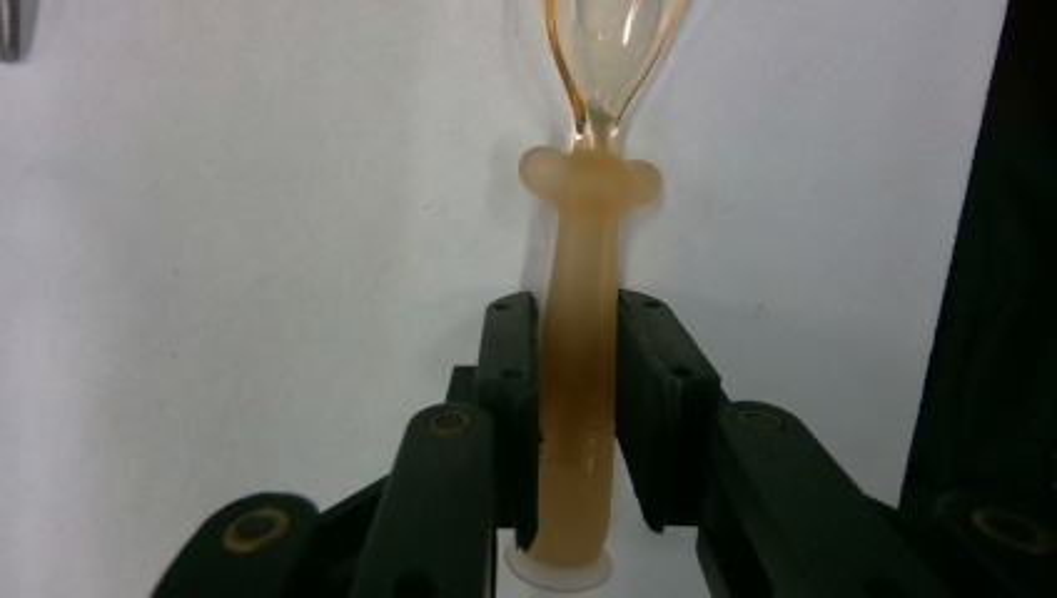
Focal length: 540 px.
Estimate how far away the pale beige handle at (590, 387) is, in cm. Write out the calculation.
Real size ≈ 6.9 cm
Endpoints: (590, 150), (590, 561)
Size in the image = 561 - 150 = 411 px
Depth = focal length · real size / size in the image = 540 · 6.9 / 411 = 9.1 cm
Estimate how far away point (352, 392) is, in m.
0.11
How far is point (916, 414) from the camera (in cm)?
10.9
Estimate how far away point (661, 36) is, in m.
0.10
